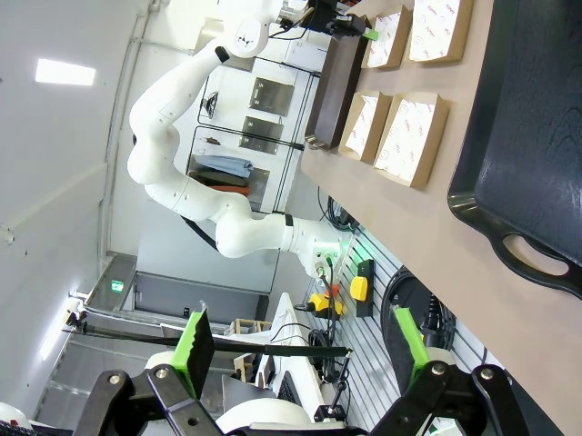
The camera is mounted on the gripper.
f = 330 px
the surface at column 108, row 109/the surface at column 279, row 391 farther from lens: the surface at column 108, row 109
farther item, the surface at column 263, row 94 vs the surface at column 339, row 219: the surface at column 263, row 94
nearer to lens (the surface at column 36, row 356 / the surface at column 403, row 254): the surface at column 403, row 254
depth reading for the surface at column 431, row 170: 0.447 meters
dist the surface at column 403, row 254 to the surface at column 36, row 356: 3.392 meters
